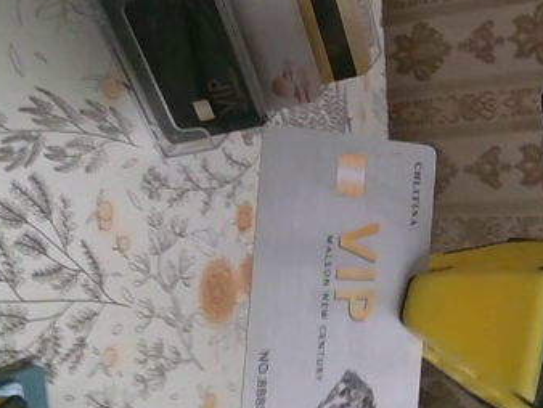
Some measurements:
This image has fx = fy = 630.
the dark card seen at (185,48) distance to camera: 0.302 metres.
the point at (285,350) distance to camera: 0.161 metres.
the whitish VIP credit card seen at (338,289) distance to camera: 0.166 metres.
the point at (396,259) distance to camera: 0.173 metres.
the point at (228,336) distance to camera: 0.391 metres.
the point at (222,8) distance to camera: 0.291 metres.
